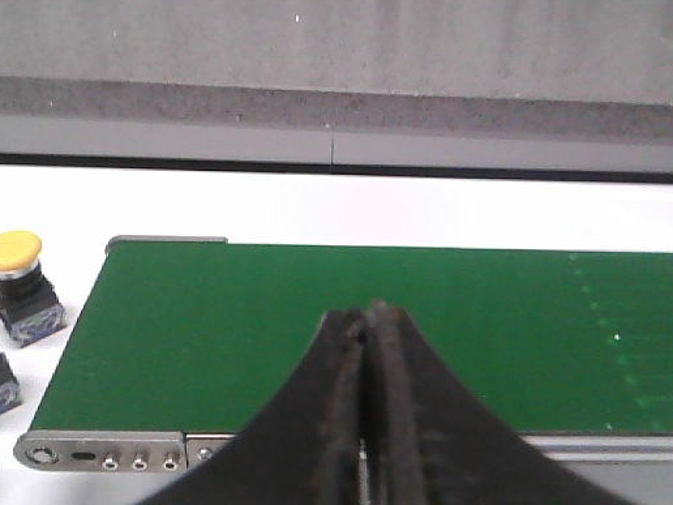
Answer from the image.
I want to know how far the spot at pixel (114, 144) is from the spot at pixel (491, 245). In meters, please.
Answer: Approx. 0.370 meters
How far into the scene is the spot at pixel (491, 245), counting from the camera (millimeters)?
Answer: Approx. 558 millimeters
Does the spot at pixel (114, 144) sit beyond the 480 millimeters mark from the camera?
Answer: Yes
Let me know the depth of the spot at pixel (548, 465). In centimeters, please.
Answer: Approx. 6.9 centimeters
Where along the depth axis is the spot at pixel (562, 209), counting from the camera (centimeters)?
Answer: Approx. 60.3 centimeters
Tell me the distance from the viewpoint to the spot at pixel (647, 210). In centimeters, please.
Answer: Approx. 60.5 centimeters
